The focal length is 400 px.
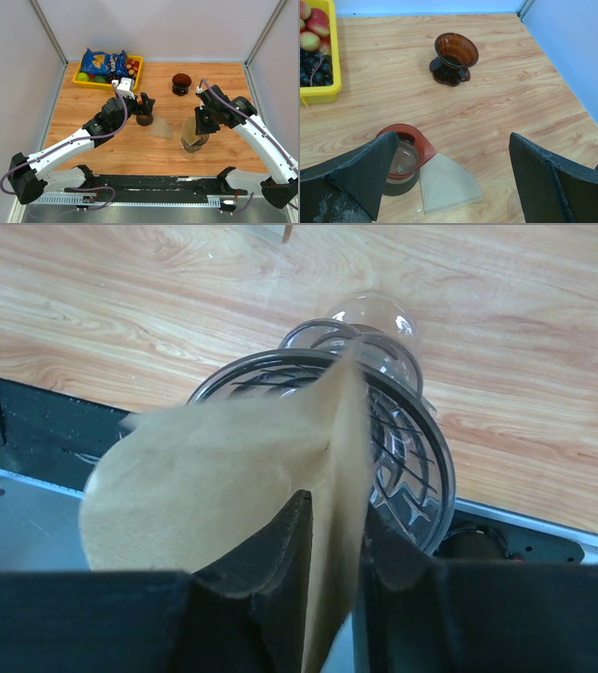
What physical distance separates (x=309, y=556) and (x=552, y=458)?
0.999ft

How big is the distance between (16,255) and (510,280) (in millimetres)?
410

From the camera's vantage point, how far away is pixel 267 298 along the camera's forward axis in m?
0.33

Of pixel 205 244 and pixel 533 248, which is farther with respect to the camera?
pixel 205 244

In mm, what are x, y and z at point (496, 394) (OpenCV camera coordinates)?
(161, -45, 316)

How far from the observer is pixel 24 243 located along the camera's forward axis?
0.36 metres

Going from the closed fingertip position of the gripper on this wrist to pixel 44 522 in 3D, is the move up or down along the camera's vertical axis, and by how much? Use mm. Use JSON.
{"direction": "down", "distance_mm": 77}

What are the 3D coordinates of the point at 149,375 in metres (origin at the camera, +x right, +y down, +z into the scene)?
(-0.141, -0.070, 0.390)

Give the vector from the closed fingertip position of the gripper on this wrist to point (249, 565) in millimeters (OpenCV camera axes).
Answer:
(-15, 5, -72)

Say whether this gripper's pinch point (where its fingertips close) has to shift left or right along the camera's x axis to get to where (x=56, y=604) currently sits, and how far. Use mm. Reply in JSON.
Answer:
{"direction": "left", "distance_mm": 25}

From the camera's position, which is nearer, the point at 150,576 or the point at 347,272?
the point at 150,576

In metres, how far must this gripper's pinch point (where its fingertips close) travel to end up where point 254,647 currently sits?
0.09

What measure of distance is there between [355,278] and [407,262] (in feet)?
0.13

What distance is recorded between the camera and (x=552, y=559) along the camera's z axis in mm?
363

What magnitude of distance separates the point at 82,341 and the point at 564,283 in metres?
0.41

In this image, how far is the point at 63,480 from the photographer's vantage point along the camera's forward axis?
0.48m

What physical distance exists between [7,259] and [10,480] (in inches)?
10.33

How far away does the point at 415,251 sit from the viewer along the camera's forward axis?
283mm

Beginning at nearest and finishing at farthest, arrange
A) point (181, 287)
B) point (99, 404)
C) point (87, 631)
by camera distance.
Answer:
point (87, 631) → point (181, 287) → point (99, 404)

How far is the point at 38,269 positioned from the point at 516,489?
46.9 centimetres

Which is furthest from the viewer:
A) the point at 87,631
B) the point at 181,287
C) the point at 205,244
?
the point at 181,287

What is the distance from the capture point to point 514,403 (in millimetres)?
316

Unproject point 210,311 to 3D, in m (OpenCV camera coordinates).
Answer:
(-0.074, -0.117, 0.344)

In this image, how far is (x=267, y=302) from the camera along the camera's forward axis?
0.33 meters

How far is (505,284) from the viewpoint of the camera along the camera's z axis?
277 millimetres

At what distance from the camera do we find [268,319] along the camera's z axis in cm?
33.5

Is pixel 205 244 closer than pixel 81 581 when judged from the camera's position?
No
